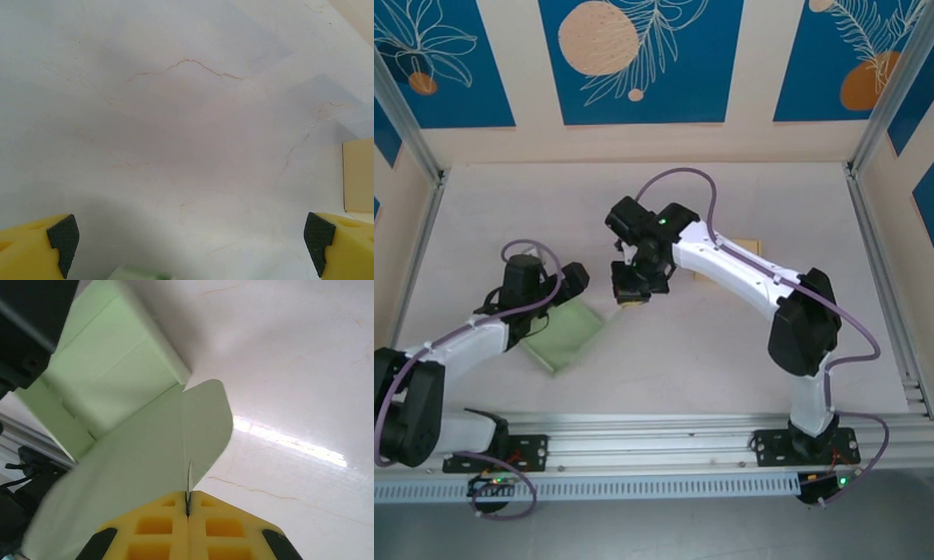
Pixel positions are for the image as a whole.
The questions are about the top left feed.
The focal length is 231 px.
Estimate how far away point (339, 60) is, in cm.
40.4
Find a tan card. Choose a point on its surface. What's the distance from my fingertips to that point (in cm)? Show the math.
Where the fingertips would meet: pixel (190, 224), depth ≈ 9.4 cm
Tan card: pixel (358, 175), depth ≈ 30.5 cm
Ahead = object depth - fingertip depth = 30.5 - 9.4 = 21.1 cm
Right of the fingertips ≈ 22.8 cm
Down from the fingertips ≈ 1.3 cm
Total distance = sqrt(ahead^2 + right^2 + down^2) = sqrt(21.1^2 + 22.8^2 + 1.3^2) = 31.1 cm
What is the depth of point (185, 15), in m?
0.224
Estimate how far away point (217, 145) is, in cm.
20.9
